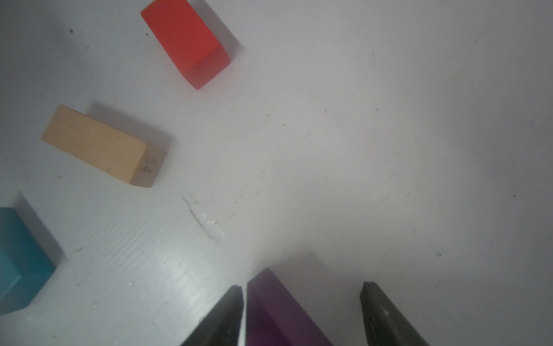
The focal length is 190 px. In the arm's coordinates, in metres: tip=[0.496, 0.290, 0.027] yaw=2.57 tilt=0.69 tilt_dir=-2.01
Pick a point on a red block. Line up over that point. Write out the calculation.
Red block: pixel (191, 45)
Going straight down, the gripper lands at: (290, 283)
Offset right in the picture ~ -0.056 m
Offset up in the picture ~ 0.124 m
Picture right, in the arm's axes = (cos(yaw), sin(yaw)) = (cos(2.57), sin(2.57)) = (-0.841, 0.541)
Picture up, in the arm's axes = (-sin(yaw), cos(yaw)) = (-0.541, -0.841)
Move = offset right * picture right + offset up * picture up = -0.056 * (-0.841, 0.541) + 0.124 * (-0.541, -0.841) = (-0.020, -0.135) m
New position = tip + move = (0.496, 0.290) + (-0.020, -0.135) = (0.476, 0.155) m
Distance to move = sqrt((-0.020)**2 + (-0.135)**2) = 0.136 m
Lined up to begin with (within 0.02 m)? 0.136 >= 0.02, so no
